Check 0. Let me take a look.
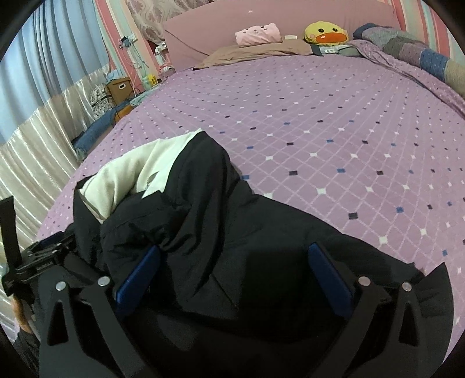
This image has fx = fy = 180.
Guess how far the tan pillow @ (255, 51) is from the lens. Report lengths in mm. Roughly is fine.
788 mm
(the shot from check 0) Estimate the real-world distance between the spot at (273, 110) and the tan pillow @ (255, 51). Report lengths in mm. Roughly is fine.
833 mm
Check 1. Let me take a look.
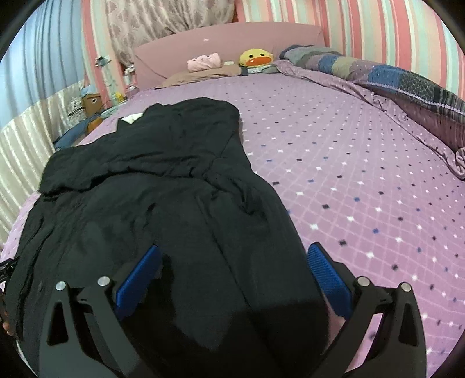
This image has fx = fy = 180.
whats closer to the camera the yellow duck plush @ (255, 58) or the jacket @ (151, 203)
The jacket
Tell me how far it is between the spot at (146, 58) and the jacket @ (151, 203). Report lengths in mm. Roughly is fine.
1874 mm
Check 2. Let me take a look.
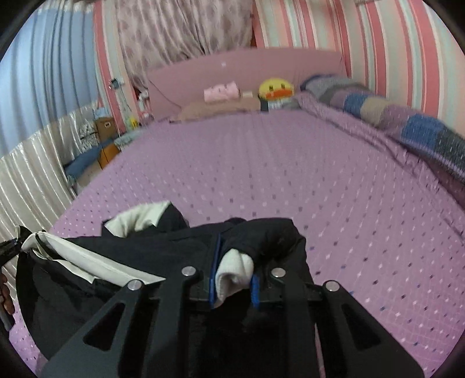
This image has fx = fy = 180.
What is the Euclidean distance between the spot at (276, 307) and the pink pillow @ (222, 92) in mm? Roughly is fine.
1501 mm
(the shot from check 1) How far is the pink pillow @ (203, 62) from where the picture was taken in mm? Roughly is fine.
1235 mm
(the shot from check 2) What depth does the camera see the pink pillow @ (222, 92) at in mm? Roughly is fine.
1296 mm
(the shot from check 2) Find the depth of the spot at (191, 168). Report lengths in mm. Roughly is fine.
598 mm
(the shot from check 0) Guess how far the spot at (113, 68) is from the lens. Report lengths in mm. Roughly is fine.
1266 mm
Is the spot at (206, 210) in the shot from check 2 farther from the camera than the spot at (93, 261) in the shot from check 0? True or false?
True
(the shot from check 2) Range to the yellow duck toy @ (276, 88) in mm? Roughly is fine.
1220 mm
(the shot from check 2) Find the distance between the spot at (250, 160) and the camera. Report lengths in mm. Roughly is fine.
586 mm
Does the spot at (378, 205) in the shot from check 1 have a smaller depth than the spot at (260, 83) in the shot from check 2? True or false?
True
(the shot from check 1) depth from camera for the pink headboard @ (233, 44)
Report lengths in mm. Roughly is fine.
1224 mm
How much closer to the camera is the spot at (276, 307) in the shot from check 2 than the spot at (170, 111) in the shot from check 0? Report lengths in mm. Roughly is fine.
387 mm
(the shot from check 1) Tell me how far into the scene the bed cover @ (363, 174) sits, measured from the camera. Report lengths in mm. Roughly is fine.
221 mm
